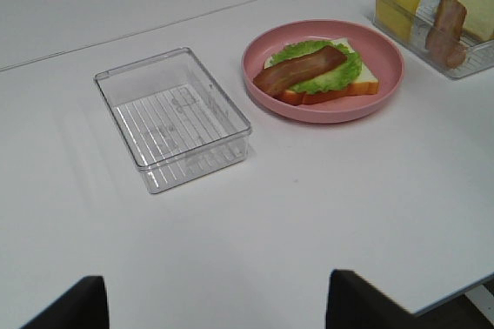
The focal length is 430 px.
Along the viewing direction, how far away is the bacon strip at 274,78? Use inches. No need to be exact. About 22 in.
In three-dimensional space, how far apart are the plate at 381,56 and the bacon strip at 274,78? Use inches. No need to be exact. Estimated: 6 in.
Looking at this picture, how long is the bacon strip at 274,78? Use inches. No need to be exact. That's around 5 in.
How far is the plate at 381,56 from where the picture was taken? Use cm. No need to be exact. 59 cm or so.
